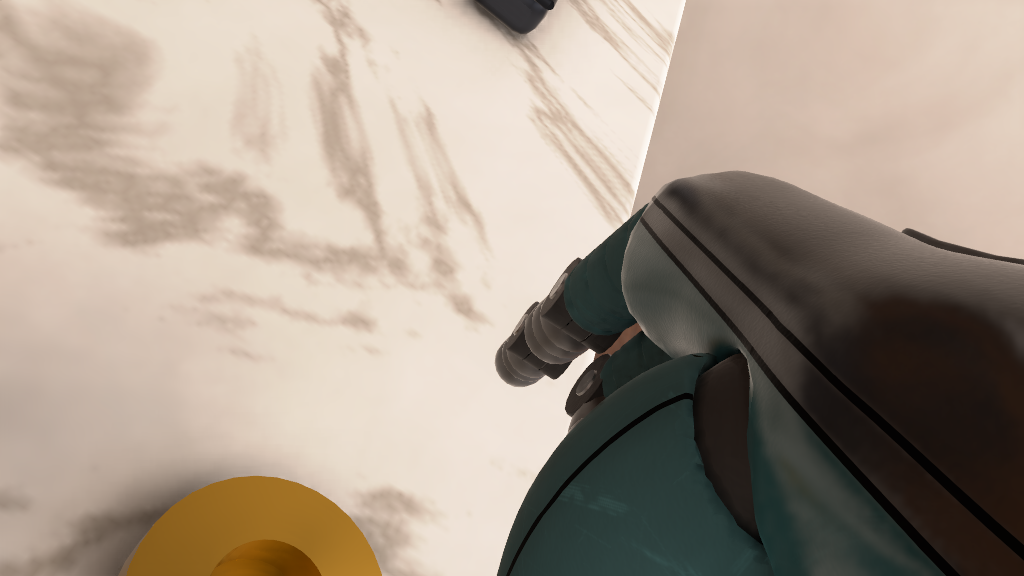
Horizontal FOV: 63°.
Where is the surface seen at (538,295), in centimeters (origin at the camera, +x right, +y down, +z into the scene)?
(1.1, 0.3, 35.4)

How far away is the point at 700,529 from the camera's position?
0.085 meters

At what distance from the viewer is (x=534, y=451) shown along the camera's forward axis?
0.306 metres

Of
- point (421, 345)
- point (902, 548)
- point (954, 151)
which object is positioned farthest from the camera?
point (954, 151)

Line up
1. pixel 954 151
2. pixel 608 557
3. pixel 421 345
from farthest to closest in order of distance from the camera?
pixel 954 151 → pixel 421 345 → pixel 608 557

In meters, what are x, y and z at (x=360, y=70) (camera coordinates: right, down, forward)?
(-0.067, -0.096, 0.367)

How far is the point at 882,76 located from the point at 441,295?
1.667m

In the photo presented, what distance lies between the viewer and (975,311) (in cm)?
6.8

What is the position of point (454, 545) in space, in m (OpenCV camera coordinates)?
(-0.018, 0.082, 0.265)

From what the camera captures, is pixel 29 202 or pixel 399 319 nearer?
pixel 29 202

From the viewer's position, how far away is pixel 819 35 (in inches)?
66.89

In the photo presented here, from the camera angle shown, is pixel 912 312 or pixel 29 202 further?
pixel 29 202

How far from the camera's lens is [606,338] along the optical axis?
0.179 m

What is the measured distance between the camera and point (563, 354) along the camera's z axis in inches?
7.56

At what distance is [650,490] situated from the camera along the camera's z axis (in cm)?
8.7

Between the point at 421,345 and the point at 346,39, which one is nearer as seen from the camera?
the point at 421,345

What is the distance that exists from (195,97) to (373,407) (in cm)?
13.2

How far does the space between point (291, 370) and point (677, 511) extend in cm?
19.9

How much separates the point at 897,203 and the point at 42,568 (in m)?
1.982

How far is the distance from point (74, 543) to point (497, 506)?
130 mm

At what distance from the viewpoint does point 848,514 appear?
0.065 m

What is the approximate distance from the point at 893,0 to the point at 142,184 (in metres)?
1.687

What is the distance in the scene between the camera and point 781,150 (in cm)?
188.3
